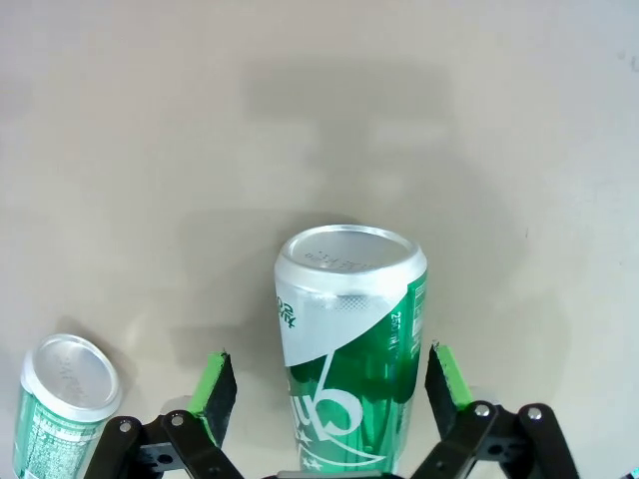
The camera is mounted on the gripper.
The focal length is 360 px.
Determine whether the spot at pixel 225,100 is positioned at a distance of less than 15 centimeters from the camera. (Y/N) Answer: Y.
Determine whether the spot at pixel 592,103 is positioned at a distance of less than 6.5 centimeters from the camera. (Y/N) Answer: N.
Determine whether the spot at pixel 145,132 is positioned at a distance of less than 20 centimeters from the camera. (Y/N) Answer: Y.
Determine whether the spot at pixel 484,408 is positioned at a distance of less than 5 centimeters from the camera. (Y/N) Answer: N.
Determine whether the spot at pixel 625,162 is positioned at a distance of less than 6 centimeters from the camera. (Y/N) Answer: N.
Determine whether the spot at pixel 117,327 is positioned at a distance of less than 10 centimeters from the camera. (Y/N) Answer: N.
